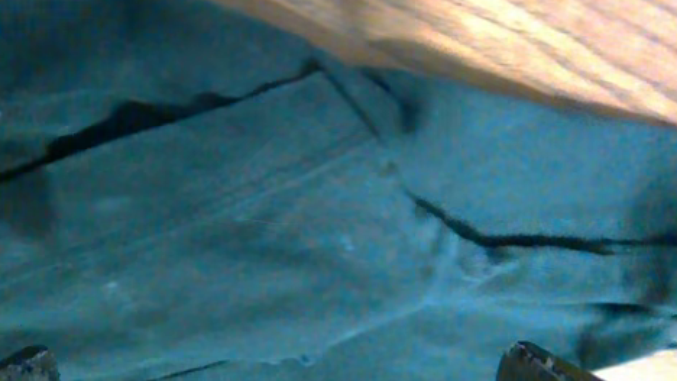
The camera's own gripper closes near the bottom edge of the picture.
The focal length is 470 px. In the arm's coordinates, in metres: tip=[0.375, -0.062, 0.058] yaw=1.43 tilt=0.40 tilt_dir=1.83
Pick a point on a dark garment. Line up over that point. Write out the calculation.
Dark garment: at (278, 231)
Where the gripper would land: (220, 275)
Error right in the picture ≈ 0.018 m
Error up in the picture ≈ 0.012 m
Picture right, in the arm's axes = (cos(yaw), sin(yaw)) = (cos(1.43), sin(1.43)) = (0.140, 0.990)
Picture up, in the arm's axes = (-sin(yaw), cos(yaw)) = (-0.990, 0.140)
Move = error right * picture right + error up * picture up = 0.018 * (0.140, 0.990) + 0.012 * (-0.990, 0.140) = (-0.009, 0.019) m
Goal = tip + move = (0.375, -0.062) + (-0.009, 0.019) = (0.366, -0.043) m
Length of the move = sqrt((-0.009)^2 + 0.019^2) = 0.021 m
Lined up before moving (within 0.02 m)? 0.021 >= 0.02, so no
